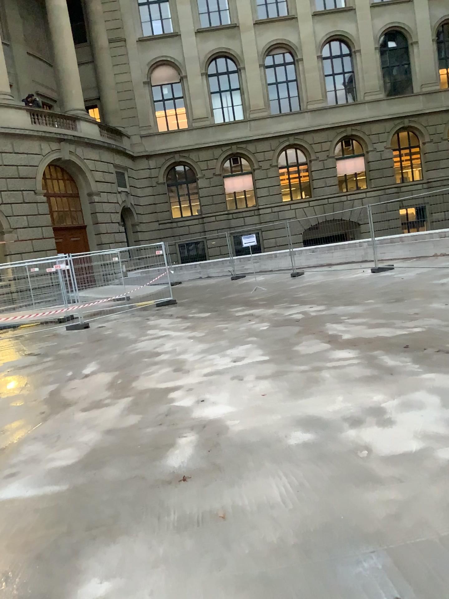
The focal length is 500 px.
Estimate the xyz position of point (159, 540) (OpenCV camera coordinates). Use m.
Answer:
(-0.33, 1.27, 2.55)

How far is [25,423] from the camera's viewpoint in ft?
16.1

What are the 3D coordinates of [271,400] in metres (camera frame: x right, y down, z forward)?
(0.44, 0.98, 4.55)

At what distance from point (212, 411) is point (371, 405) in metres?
1.39

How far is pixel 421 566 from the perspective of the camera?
2.07 m

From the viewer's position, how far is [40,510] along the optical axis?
307cm

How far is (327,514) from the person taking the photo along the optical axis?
254 cm

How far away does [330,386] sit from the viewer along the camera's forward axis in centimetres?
466

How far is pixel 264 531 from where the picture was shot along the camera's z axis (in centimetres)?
248

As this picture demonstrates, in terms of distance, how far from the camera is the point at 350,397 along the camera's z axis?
423cm

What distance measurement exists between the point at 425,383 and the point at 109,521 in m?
2.83

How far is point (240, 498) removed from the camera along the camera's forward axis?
2.84 m

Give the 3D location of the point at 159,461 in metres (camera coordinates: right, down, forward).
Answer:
(-0.46, 1.21, 3.56)

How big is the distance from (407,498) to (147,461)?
1821mm

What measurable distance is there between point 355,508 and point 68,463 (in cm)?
221

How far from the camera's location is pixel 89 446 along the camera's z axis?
4.03m
